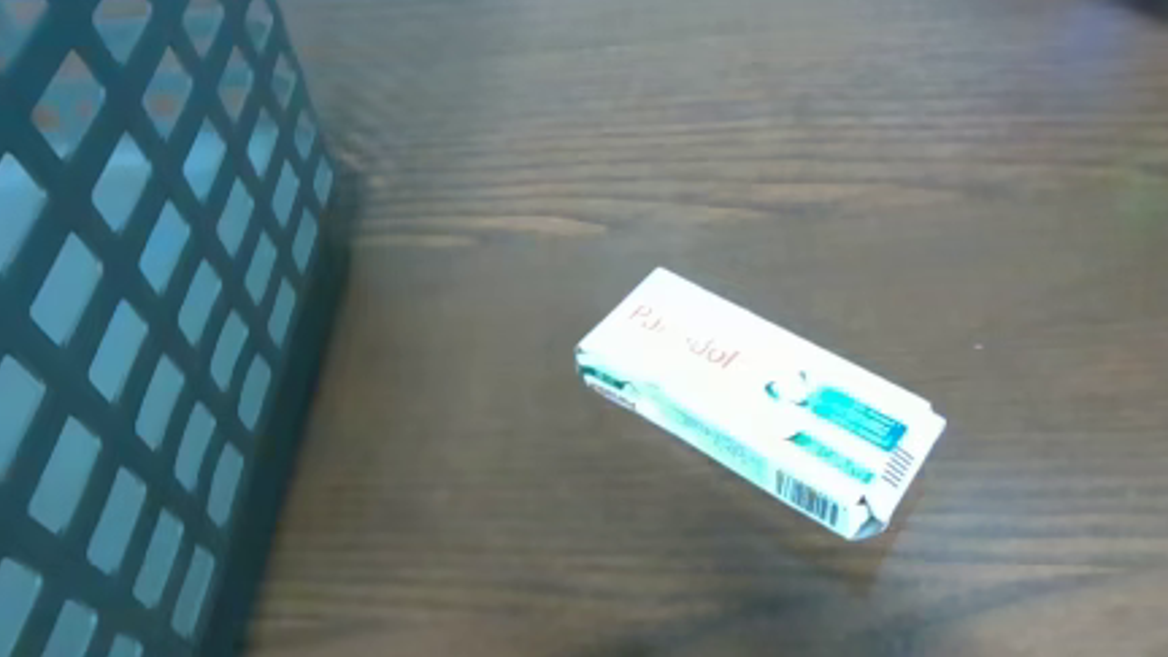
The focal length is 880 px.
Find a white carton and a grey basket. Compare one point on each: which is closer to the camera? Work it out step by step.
White carton: pixel (761, 406), depth ≈ 30.9 cm
Grey basket: pixel (14, 363), depth ≈ 18.5 cm
Comparison: 18.5 < 30.9
Closer: grey basket
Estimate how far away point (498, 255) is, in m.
0.393
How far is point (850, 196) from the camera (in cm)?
39.5
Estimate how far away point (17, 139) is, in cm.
18.6
